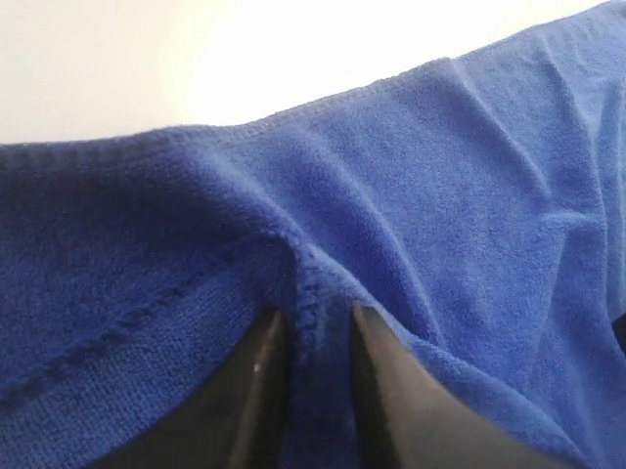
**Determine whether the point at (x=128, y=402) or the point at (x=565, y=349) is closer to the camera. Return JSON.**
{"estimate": "point at (x=128, y=402)"}

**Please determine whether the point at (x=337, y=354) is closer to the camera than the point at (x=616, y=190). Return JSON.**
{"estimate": true}

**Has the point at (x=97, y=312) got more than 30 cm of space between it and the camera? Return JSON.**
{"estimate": false}

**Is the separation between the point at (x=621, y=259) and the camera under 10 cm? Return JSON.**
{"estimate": false}

